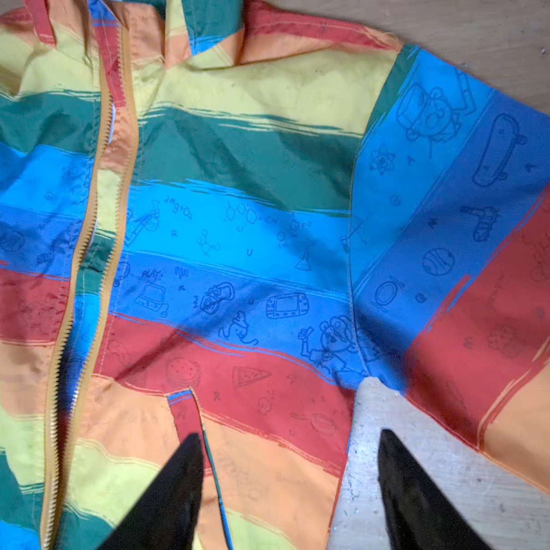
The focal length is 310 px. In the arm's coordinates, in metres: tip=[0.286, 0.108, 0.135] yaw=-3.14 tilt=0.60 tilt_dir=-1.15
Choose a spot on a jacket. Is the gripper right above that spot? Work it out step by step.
Jacket: at (220, 209)
Going straight down, the gripper lands at: (324, 366)
Error right in the image ≈ -0.080 m
Error up in the image ≈ 0.109 m
Image right, in the arm's axes = (cos(yaw), sin(yaw)) = (cos(-3.14), sin(-3.14)) = (-1.000, -0.002)
Image up, in the arm's axes = (-sin(yaw), cos(yaw)) = (0.002, -1.000)
Move = error right · image right + error up · image up = -0.080 · (-1.000, -0.002) + 0.109 · (0.002, -1.000) = (0.080, -0.109) m
Target = tip + move = (0.286, 0.108) + (0.080, -0.109) = (0.366, -0.001) m
Length of the move = √(0.080² + (-0.109)²) = 0.135 m
Lined up (within 0.02 m)? 0.135 ≥ 0.02, so no
